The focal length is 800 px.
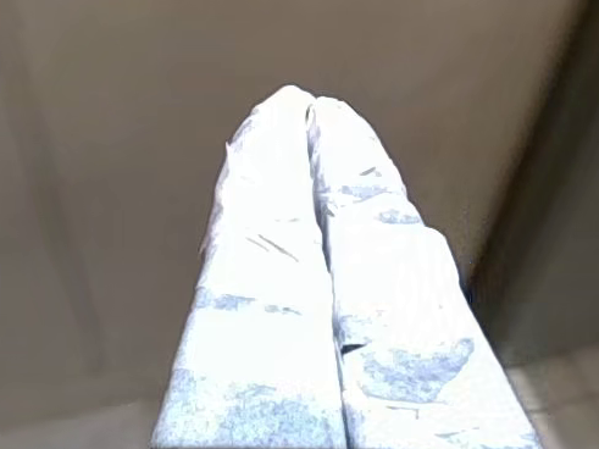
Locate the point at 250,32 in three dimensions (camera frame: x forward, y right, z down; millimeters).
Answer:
(692, -45, -172)

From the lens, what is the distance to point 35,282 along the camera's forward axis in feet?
2.937

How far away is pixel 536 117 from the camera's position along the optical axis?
3.094ft

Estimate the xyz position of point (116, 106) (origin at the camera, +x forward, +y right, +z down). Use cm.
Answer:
(71.2, -16.9, -11.0)

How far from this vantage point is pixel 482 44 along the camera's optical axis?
802 mm

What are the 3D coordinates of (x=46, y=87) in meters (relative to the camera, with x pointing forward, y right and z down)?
(0.666, -0.219, -0.120)

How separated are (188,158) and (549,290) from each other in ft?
1.864

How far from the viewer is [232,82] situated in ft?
2.416

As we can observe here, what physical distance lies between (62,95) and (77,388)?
0.574 m

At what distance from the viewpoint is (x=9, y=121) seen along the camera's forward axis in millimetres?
686

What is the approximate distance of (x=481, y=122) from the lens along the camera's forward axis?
2.985ft

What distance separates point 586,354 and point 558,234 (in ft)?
1.396

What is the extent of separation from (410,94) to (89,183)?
1.121 feet

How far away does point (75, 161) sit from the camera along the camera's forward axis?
0.755 metres

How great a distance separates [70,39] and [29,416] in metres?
0.703

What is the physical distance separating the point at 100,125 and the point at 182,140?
8.7 centimetres

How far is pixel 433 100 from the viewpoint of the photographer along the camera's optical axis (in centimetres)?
85.1

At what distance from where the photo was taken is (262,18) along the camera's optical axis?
68.4 centimetres
